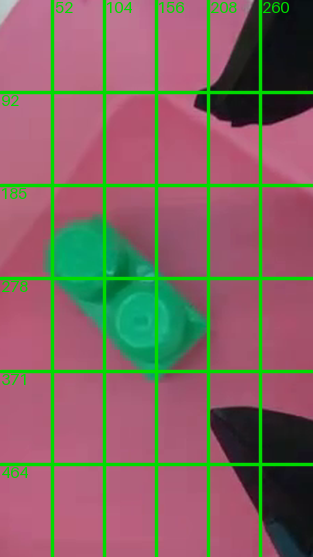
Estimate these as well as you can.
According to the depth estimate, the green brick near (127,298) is 15.0 cm from the camera.
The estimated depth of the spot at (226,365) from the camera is 17.7 cm.
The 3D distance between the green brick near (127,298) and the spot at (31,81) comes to 8.3 cm.
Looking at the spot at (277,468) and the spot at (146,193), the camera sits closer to the spot at (277,468).
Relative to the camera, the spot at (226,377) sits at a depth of 17.6 cm.
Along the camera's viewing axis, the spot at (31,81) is 16.0 cm out.
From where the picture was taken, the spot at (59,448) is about 18.2 cm away.
